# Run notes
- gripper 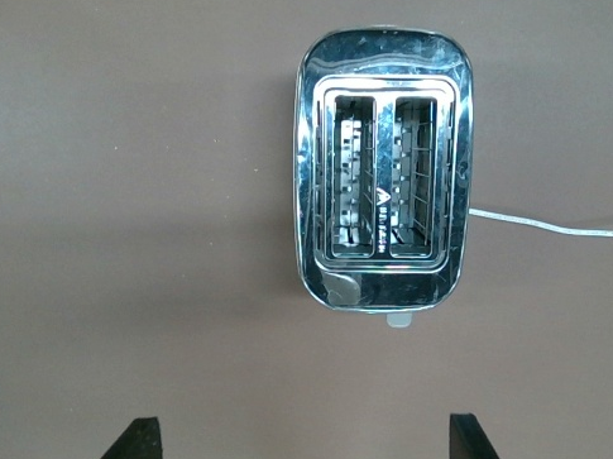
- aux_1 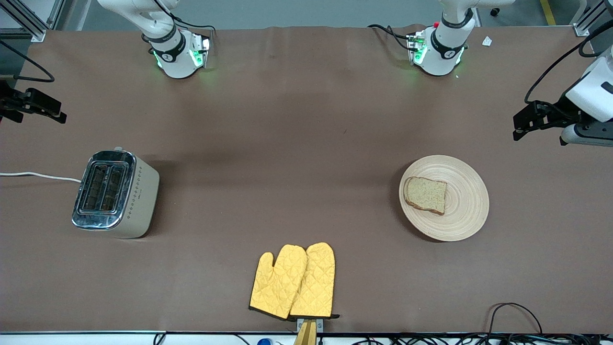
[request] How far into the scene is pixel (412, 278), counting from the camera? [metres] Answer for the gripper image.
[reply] 0.44
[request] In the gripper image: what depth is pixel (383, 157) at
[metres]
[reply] 0.42
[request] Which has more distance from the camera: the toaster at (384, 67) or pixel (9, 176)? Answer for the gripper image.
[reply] pixel (9, 176)
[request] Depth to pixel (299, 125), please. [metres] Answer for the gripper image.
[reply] 0.42
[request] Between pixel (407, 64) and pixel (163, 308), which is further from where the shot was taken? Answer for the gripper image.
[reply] pixel (163, 308)
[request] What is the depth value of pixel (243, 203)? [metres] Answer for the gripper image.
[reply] 0.62
